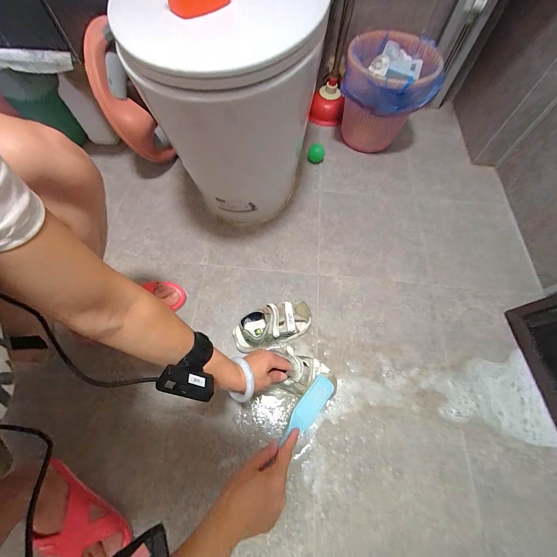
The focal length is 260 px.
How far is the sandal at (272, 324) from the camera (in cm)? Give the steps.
Edges: (233, 337), (311, 312)
Real size ≈ 18.6 cm
Apparent size = √((311 − 233)² + (337 − 312)²) = 82 px
Distance from the camera = focal length × real size ÷ apparent size = 260 × 18.6 ÷ 82 = 59.0 cm
